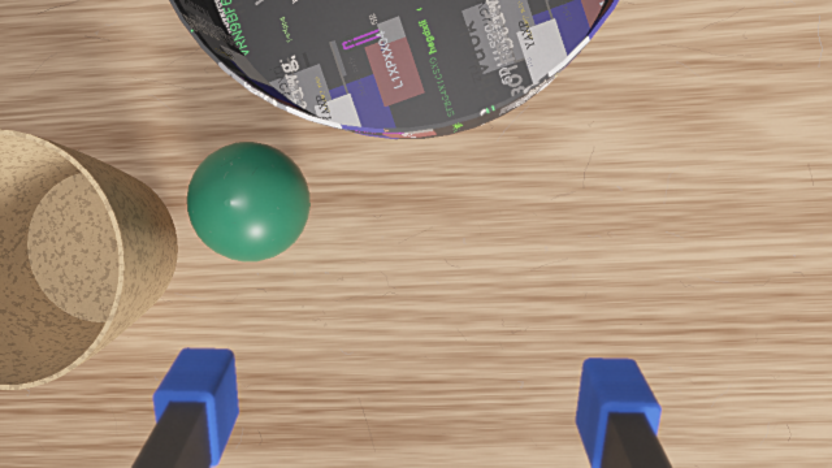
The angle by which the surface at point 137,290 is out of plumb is 8 degrees.
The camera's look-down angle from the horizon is 83 degrees.
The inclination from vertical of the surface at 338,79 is 90 degrees.
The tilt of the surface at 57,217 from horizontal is 0 degrees.
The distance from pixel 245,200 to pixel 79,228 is 0.084 metres.
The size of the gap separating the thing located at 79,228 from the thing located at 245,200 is 0.012 metres.
